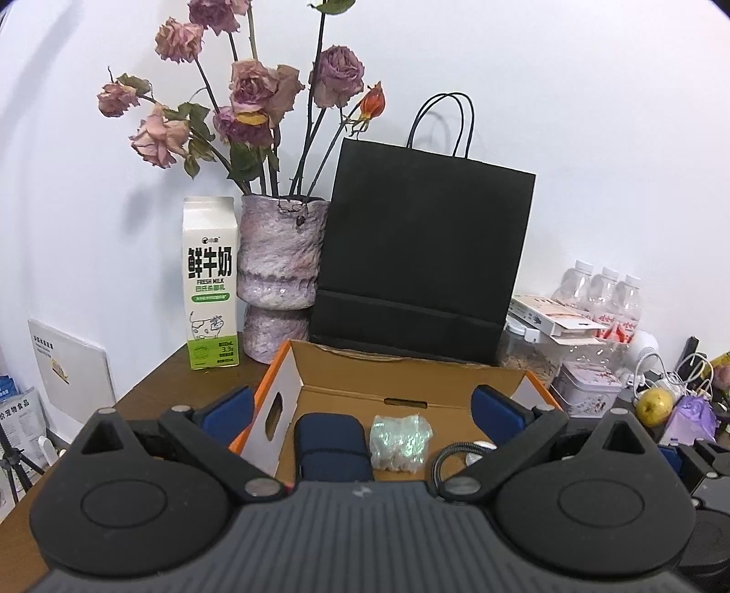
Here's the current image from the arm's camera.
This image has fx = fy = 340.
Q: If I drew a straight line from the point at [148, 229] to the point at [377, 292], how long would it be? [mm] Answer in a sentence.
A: Measured point to point, the point at [148, 229] and the point at [377, 292] are 472 mm apart.
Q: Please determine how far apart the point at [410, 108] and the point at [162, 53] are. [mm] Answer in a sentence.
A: distance from the point at [410, 108] to the point at [162, 53] is roughly 374 mm
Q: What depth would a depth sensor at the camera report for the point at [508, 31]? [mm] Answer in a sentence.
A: From the viewpoint of this photo, the point at [508, 31] is 391 mm away.
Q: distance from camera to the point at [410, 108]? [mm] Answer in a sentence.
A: The point at [410, 108] lies at roughly 461 mm from the camera.
